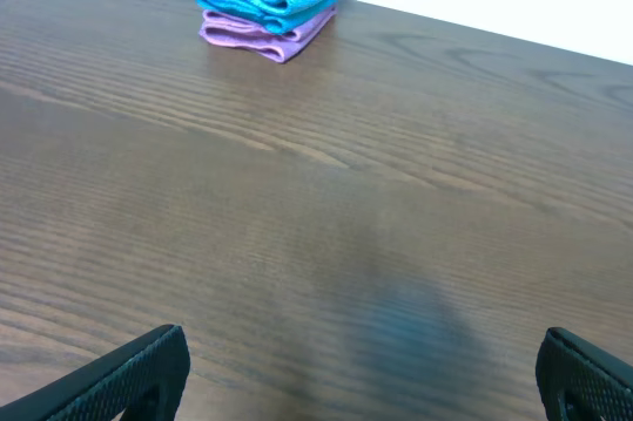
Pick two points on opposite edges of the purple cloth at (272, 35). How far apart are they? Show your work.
Actual span ~ 12.5 cm
Endpoints: (203, 37), (316, 34)
Span in pixels = sqrt((316 - 203)**2 + (37 - 34)**2) = 113 px
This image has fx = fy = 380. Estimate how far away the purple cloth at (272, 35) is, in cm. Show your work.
Distance = focal length * actual span / span in pixels = 380 * 12.5 / 113 = 42.0 cm
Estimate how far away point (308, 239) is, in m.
0.267
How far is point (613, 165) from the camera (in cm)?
38.2
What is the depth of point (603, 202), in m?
0.342
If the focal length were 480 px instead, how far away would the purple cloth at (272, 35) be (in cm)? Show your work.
Distance = focal length * actual span / span in pixels = 480 * 12.5 / 113 = 53.1 cm
